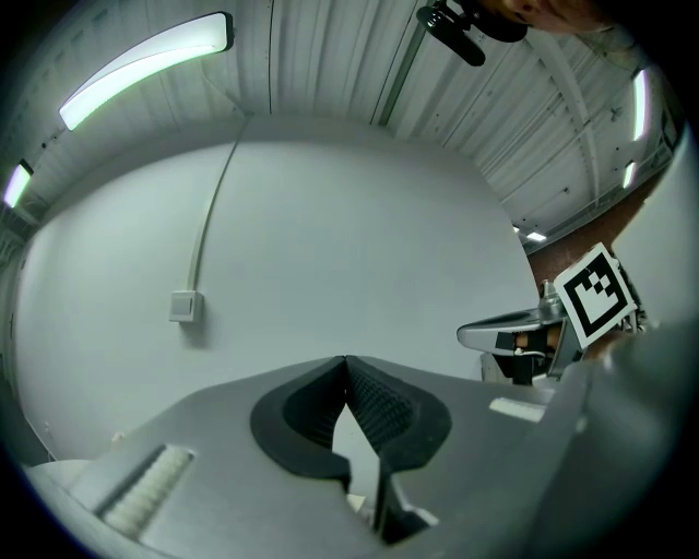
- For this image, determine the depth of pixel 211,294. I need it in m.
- 0.409 m
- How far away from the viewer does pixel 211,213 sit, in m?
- 0.483 m
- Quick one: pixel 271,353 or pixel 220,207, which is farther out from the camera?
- pixel 220,207
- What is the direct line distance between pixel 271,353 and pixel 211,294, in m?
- 0.252 m
